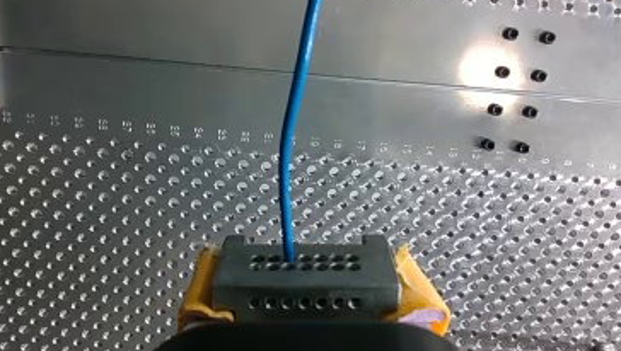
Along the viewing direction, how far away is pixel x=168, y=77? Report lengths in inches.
16.7 inches

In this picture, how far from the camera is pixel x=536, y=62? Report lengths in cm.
43.0 centimetres

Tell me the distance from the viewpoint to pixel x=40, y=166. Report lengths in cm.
44.0 centimetres

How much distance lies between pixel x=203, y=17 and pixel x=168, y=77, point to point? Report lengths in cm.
5.6 centimetres

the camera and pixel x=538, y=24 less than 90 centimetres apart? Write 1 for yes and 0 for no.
1

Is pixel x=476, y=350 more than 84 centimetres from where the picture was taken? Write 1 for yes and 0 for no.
0

